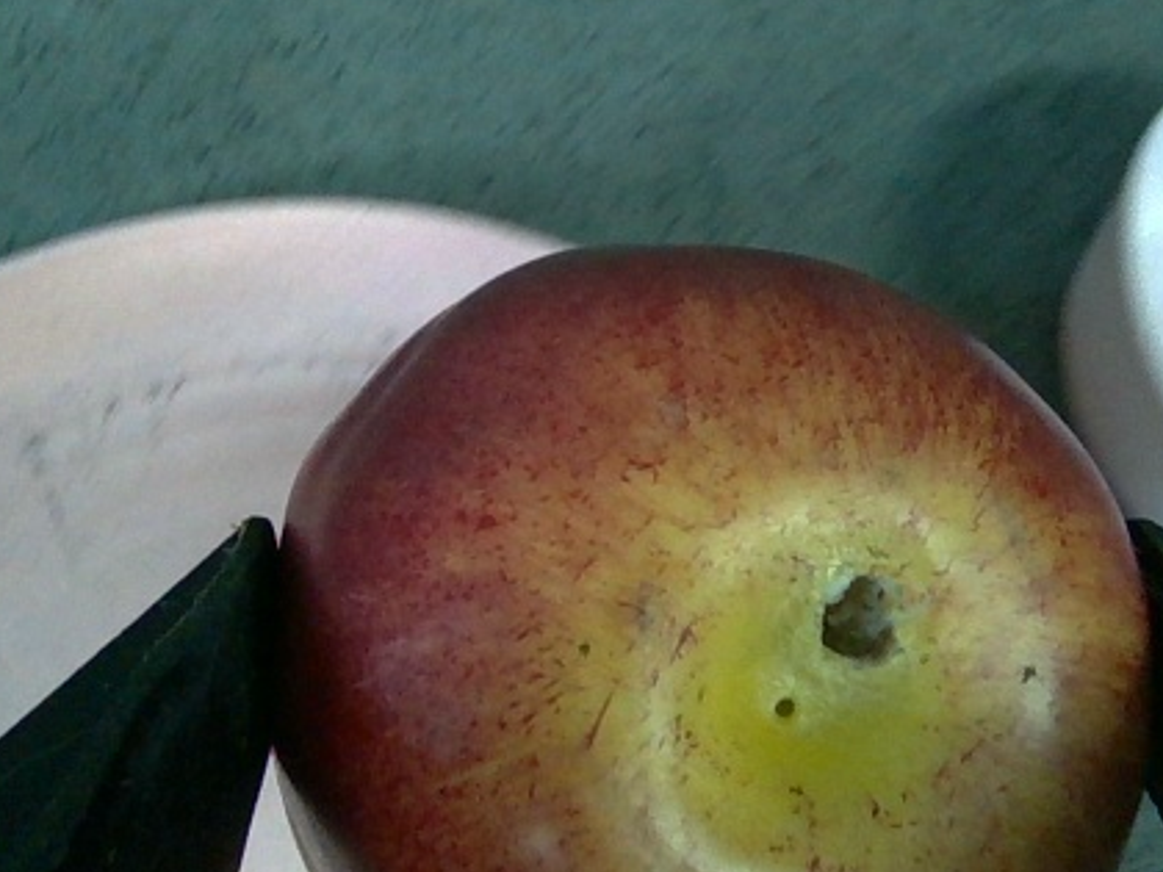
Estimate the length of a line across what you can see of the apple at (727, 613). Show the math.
True span ≈ 6.8 cm
Endpoints: (289, 613), (1145, 613)
Span in pixels = 1145 − 289 = 856 px
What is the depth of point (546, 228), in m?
0.23
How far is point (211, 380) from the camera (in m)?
0.20
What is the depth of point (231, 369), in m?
0.20
